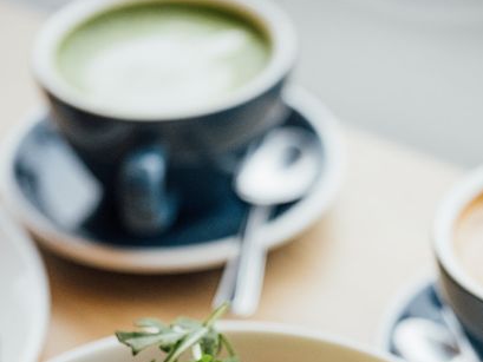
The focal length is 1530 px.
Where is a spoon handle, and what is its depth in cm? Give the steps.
Position in the image: (250, 263)
Endpoints: (243, 315), (259, 205)
Span in pixels = √((259 - 243)² + (315 - 205)²) = 111 px
True span ≈ 4.3 cm
Distance = focal length × true span / span in pixels = 1530 × 4.3 / 111 = 59.3 cm
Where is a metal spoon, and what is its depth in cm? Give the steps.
Position in the image: (262, 193)
Endpoints: (232, 311), (295, 127)
Span in pixels = √((295 - 232)² + (311 - 127)²) = 194 px
True span ≈ 7.9 cm
Distance = focal length × true span / span in pixels = 1530 × 7.9 / 194 = 62.3 cm
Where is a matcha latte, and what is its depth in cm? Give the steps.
Position in the image: (162, 58)
Endpoints: (56, 65), (271, 48)
Span in pixels = √((271 - 56)² + (65 - 48)²) = 216 px
True span ≈ 9.2 cm
Distance = focal length × true span / span in pixels = 1530 × 9.2 / 216 = 65.2 cm
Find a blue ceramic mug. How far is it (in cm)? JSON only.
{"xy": [155, 113], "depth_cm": 59.2}
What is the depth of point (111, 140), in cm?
59.7
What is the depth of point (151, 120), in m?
0.59
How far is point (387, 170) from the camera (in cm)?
66.0
